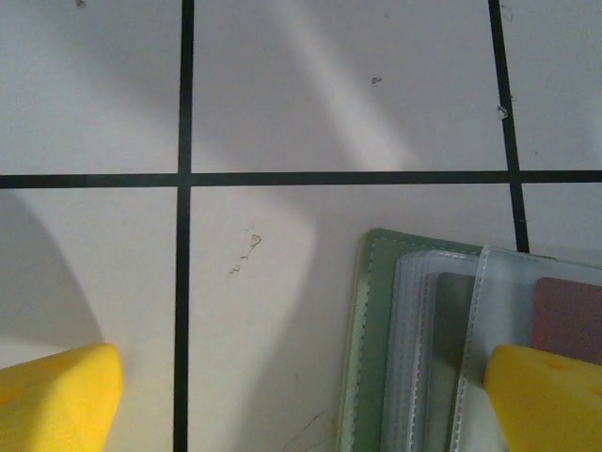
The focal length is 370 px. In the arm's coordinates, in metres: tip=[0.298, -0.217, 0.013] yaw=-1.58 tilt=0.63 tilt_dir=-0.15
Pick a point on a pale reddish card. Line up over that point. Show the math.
Pale reddish card: at (567, 306)
Where the gripper would land: (301, 358)
Offset right in the image: about 0.073 m
Offset up in the image: about 0.014 m
Image right, in the arm's axes = (cos(yaw), sin(yaw)) = (cos(-1.58), sin(-1.58)) = (-0.009, -1.000)
Image up, in the arm's axes = (-sin(yaw), cos(yaw)) = (1.000, -0.009)
Move = offset right * image right + offset up * image up = 0.073 * (-0.009, -1.000) + 0.014 * (1.000, -0.009) = (0.013, -0.073) m
Goal = tip + move = (0.298, -0.217) + (0.013, -0.073) = (0.311, -0.290) m
Distance to move = sqrt(0.013^2 + (-0.073)^2) = 0.074 m
Already lined up (within 0.02 m)? 0.074 >= 0.02, so no
